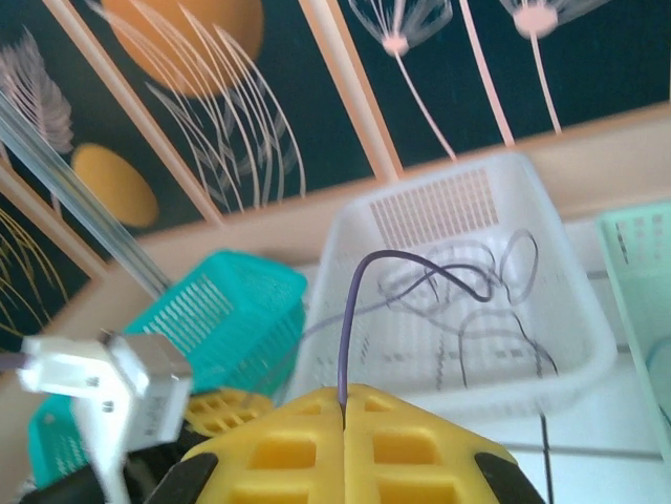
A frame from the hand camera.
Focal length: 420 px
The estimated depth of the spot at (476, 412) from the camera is 0.376m.
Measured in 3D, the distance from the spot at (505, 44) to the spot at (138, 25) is 0.470m.
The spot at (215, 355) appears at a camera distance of 0.639m.
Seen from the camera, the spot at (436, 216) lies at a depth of 0.586m.
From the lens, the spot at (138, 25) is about 0.553m away.
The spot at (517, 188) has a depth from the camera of 0.506m.
